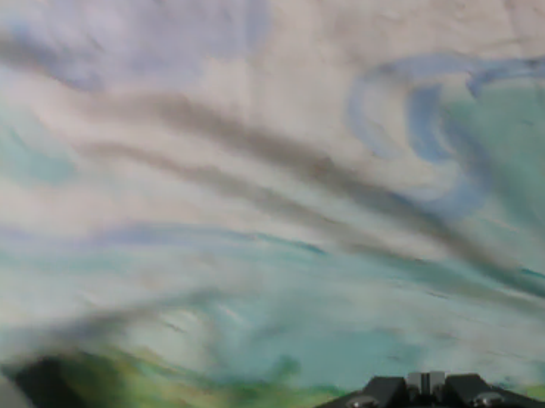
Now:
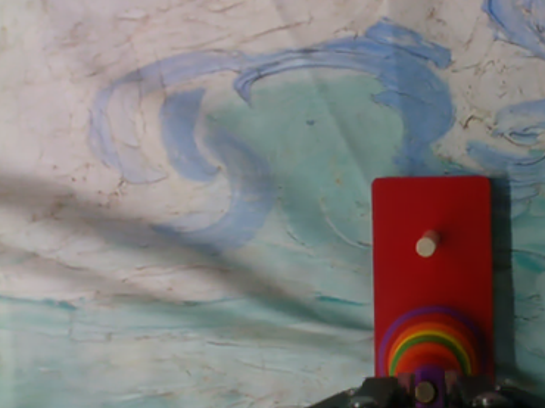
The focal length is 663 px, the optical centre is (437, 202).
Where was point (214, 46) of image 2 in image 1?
[456, 52]
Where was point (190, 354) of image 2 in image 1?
[408, 299]
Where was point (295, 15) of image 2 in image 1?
[525, 30]
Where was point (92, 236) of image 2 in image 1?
[340, 196]
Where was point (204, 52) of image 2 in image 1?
[447, 56]
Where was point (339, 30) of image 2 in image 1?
out of view
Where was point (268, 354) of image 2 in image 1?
[471, 308]
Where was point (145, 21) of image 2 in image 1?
[402, 26]
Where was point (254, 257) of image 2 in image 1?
[468, 228]
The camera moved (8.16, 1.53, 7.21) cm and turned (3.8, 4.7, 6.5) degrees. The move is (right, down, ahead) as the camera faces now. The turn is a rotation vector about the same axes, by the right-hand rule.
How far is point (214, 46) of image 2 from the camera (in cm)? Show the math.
Same point in image 1: (456, 52)
Lens distortion: small
With the camera's turn undone = (456, 52) rotated by (-3.8, -4.7, -6.5) degrees = (387, 99)
Parallax in x = 387 - 214 = 173 px
Pixels from centre = 387 - 437 = -50 px
Depth = (focal length * move right - pixels from centre * move ahead) / parallax = (663 * 8.16 - (-50) * 7.21) / 173 = (5410.08 - (-360.5)) / 173 = 5770.58 / 173 = 33.4 cm
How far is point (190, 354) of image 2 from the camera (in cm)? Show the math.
Same point in image 1: (408, 299)
Lens distortion: small
With the camera's turn undone = (408, 299) rotated by (-3.8, -4.7, -6.5) degrees = (367, 351)
Parallax in x = 367 - 190 = 177 px
Pixels from centre = 367 - 437 = -70 px
Depth = (focal length * move right - pixels from centre * move ahead) / parallax = (663 * 8.16 - (-70) * 7.21) / 177 = (5410.08 - (-504.7)) / 177 = 5914.78 / 177 = 33.4 cm
